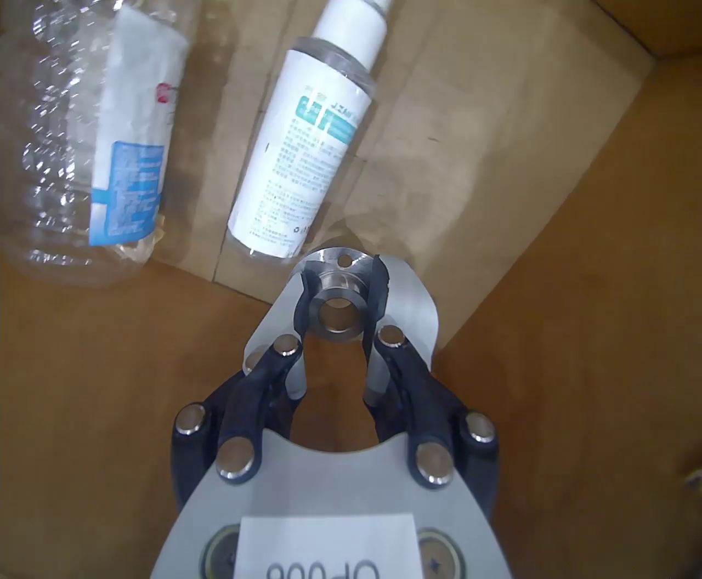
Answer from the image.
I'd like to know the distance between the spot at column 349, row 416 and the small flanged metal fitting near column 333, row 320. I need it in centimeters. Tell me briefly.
My estimate is 5.9 cm.
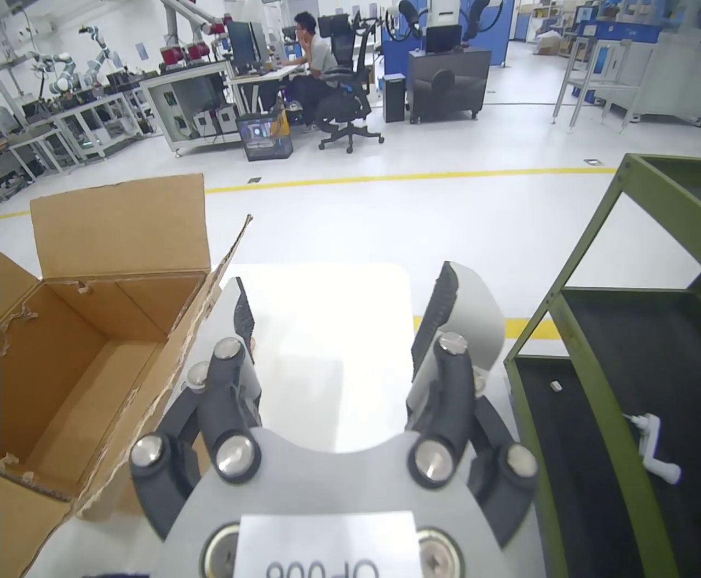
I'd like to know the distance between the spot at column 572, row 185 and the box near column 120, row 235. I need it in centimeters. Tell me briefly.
My estimate is 243.3 cm.
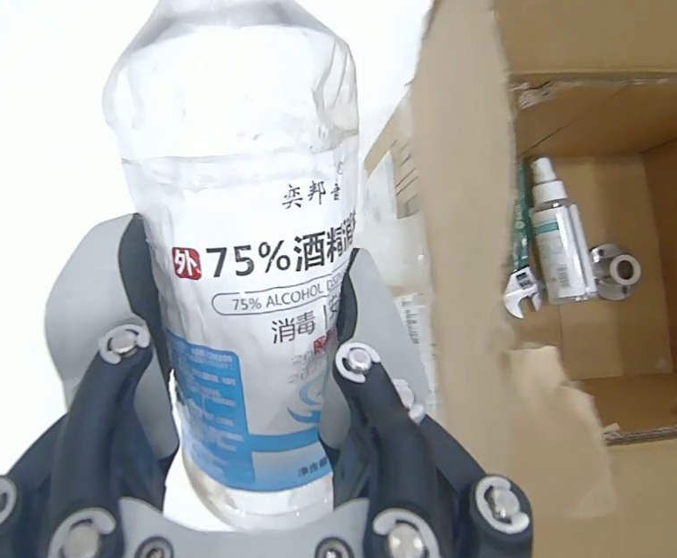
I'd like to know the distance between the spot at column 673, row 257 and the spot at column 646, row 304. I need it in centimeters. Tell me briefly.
My estimate is 5.1 cm.
